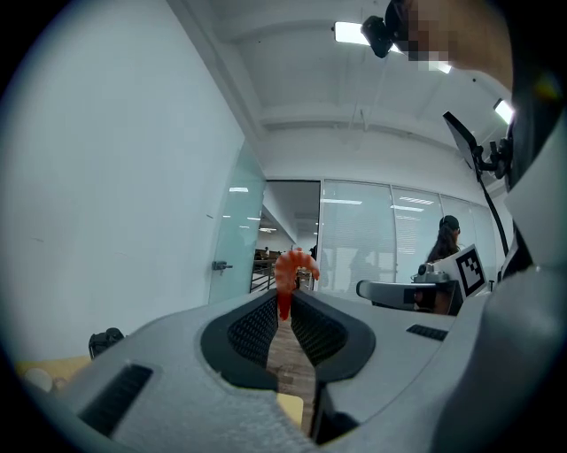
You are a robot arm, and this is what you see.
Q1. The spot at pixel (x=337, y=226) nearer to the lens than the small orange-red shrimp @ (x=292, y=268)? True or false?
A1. False

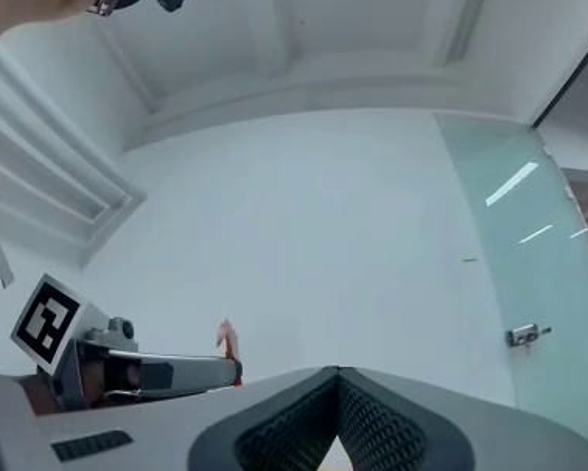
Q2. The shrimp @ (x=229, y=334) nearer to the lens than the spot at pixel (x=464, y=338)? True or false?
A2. True

